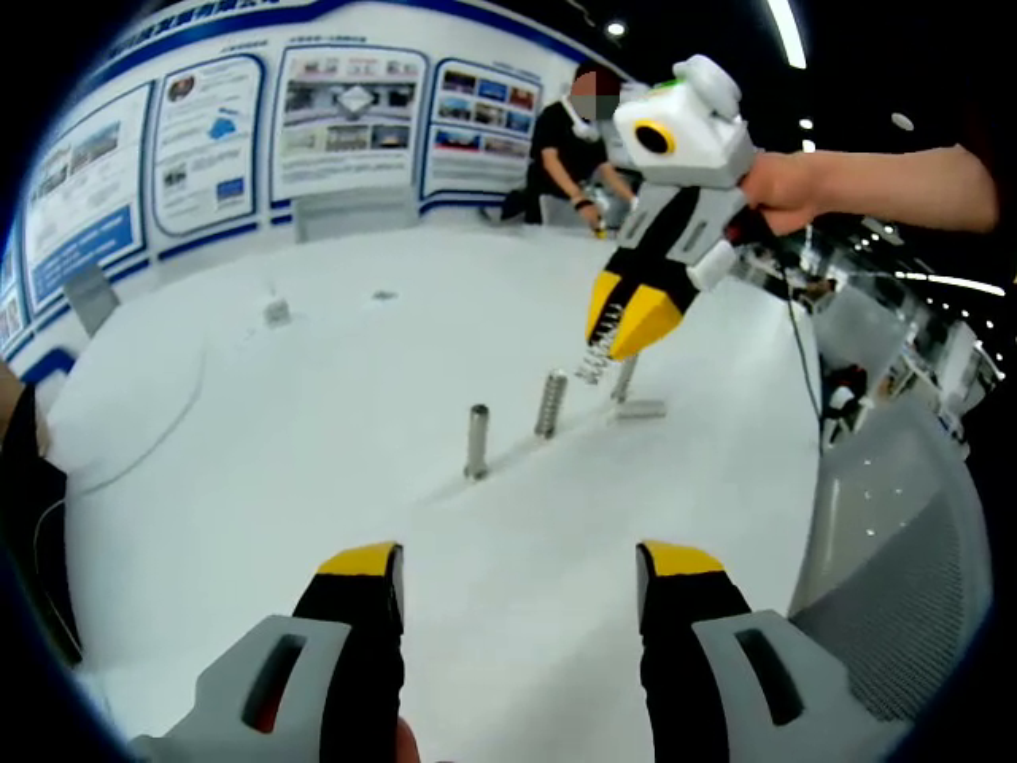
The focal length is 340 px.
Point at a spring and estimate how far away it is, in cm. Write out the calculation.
Position in the image: (598, 356)
Endpoints: (586, 382), (621, 307)
Apparent size = sqrt((621 - 586)^2 + (382 - 307)^2) = 83 px
Actual size: about 5.1 cm
Depth = focal length * actual size / apparent size = 340 * 5.1 / 83 = 20.9 cm
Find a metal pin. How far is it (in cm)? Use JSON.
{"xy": [474, 469], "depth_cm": 22.1}
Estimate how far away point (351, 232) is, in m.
0.88
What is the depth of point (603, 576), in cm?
17.4
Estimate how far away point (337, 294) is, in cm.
46.3
